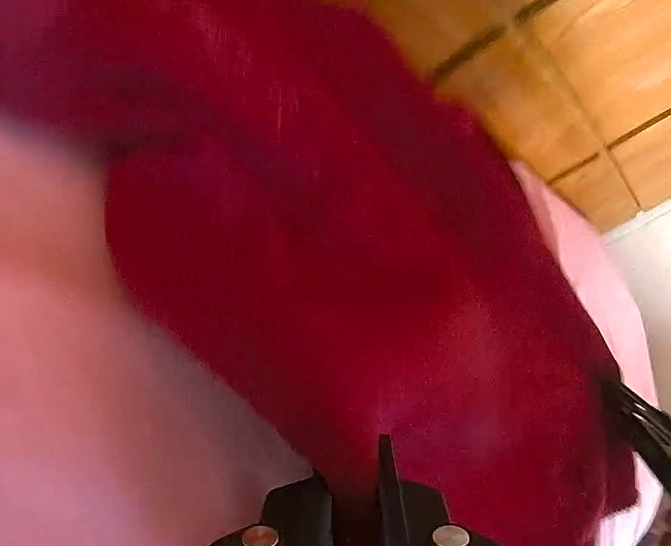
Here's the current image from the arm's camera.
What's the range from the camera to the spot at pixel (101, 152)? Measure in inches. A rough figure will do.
The camera is 6 in from the spot at pixel (101, 152).
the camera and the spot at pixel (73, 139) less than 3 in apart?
no
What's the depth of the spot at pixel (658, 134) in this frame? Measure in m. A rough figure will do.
The spot at pixel (658, 134) sits about 0.67 m away.
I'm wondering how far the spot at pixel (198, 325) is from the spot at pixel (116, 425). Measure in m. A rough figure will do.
Around 0.04 m.
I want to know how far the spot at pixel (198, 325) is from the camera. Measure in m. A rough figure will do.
Roughly 0.13 m.
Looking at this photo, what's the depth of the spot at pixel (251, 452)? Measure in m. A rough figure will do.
Estimated at 0.14 m.
